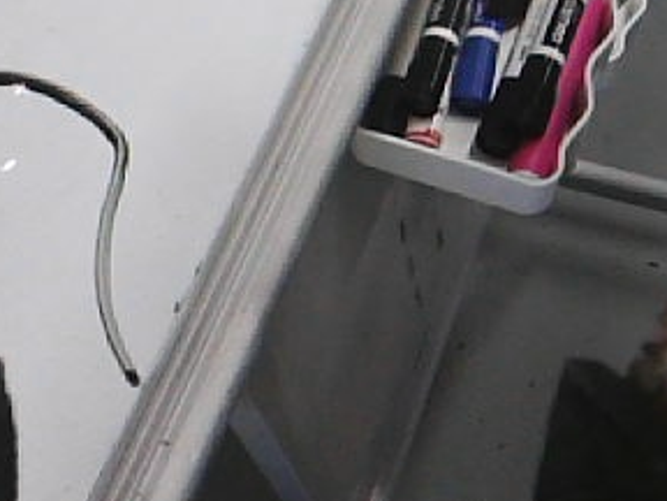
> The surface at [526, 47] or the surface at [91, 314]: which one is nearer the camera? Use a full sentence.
Looking at the surface at [526, 47] and the surface at [91, 314], what sits nearer the lens is the surface at [91, 314].
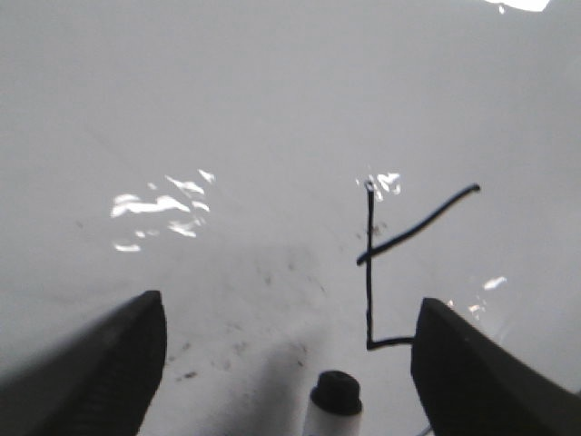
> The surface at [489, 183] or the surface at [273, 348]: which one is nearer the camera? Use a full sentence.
Looking at the surface at [489, 183] and the surface at [273, 348], what sits nearer the lens is the surface at [273, 348].
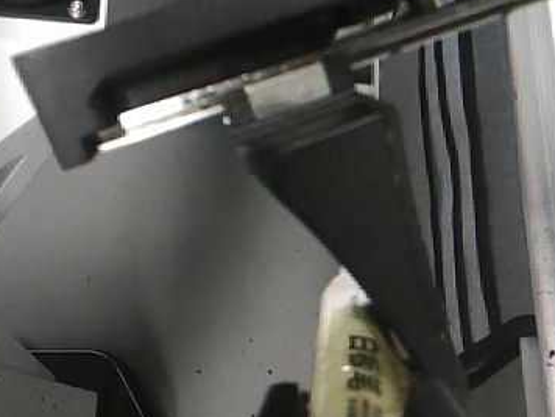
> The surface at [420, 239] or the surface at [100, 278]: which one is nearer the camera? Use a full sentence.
Looking at the surface at [420, 239] and the surface at [100, 278], what sits nearer the lens is the surface at [420, 239].
